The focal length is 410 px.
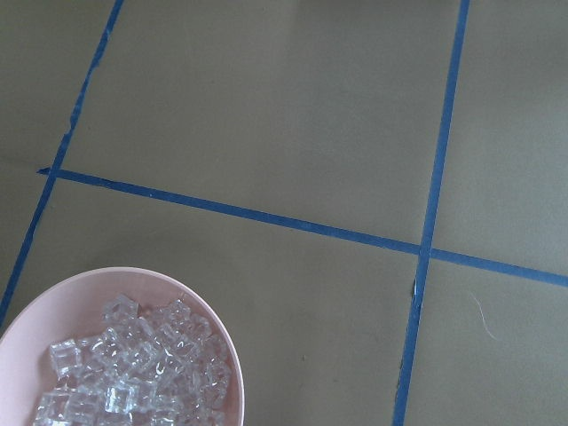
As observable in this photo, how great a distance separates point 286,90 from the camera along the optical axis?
457 millimetres

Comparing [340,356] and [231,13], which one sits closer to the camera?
[340,356]

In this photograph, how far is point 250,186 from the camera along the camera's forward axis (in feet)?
1.422

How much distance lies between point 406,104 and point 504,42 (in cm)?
13.5

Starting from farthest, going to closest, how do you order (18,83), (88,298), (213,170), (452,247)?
(18,83) → (213,170) → (452,247) → (88,298)

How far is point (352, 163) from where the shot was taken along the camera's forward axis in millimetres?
433

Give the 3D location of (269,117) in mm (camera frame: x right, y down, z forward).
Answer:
(-17, -103, 450)

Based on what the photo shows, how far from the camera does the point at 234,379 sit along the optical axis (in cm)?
33.2

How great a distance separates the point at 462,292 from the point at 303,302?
0.154 m

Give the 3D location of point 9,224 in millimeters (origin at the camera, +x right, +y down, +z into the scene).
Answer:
(-295, 14, 437)

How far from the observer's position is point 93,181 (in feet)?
1.455

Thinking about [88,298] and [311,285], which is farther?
[311,285]

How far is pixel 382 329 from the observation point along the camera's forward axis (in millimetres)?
394

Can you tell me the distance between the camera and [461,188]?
42.1 cm

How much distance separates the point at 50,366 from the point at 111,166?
206 mm

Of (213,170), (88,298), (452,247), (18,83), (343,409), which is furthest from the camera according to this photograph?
(18,83)

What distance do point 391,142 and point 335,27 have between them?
0.152 m

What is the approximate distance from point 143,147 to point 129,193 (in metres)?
0.053

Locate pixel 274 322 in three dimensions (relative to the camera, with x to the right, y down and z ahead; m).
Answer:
(-0.010, 0.108, 0.400)

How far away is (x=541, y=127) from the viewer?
43.2 cm

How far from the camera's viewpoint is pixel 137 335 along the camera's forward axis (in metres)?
0.363

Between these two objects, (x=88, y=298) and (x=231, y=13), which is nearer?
(x=88, y=298)

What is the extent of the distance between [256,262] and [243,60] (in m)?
0.230
